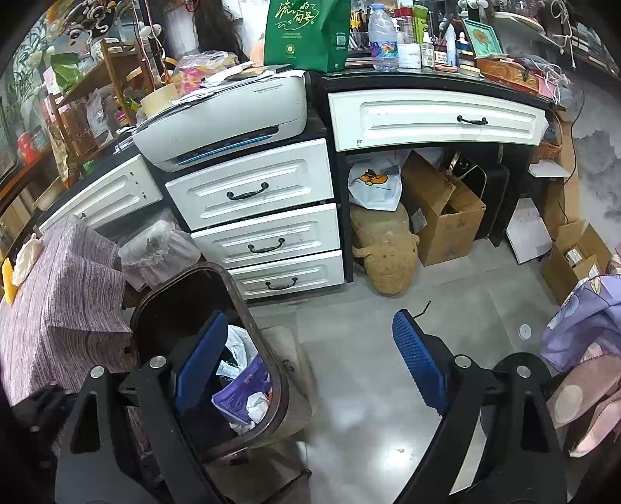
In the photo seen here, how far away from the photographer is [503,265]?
0.856 m

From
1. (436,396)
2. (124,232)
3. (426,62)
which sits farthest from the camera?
(124,232)

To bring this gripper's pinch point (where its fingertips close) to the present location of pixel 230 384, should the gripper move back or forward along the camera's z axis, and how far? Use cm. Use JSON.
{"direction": "forward", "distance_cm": 26.0}

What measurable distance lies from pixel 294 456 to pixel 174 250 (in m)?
0.757

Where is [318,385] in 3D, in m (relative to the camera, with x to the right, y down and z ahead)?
(0.023, 0.443, 0.706)

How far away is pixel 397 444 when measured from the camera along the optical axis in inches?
20.35

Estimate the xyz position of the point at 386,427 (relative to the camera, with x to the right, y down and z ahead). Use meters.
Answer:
(0.231, 0.545, 0.567)

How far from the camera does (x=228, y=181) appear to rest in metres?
0.564

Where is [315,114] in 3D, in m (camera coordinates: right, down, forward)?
(0.009, -0.339, 0.524)

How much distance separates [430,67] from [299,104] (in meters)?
0.470

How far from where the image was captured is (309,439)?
0.581 metres

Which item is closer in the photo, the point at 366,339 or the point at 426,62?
the point at 426,62

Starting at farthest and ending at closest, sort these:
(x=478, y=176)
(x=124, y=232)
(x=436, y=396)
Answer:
(x=478, y=176) → (x=124, y=232) → (x=436, y=396)

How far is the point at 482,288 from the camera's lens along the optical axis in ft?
2.670

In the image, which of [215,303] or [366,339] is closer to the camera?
[215,303]

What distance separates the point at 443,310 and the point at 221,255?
82.5 cm

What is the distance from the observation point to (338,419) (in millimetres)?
615

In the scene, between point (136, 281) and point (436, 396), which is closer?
point (436, 396)

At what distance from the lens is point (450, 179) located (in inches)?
33.22

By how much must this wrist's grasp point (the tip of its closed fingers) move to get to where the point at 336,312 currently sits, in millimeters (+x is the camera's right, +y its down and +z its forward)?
(93, 192, 749)

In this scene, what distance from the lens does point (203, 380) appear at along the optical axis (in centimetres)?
7.8

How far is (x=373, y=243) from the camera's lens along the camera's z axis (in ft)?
2.620

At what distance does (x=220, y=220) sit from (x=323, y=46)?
54.2cm

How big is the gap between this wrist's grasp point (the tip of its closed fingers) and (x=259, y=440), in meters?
0.194

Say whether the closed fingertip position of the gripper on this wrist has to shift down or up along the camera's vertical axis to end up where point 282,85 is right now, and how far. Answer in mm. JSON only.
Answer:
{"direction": "up", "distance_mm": 357}

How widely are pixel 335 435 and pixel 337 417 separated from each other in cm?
6.3

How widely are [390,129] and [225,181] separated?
1.417 ft
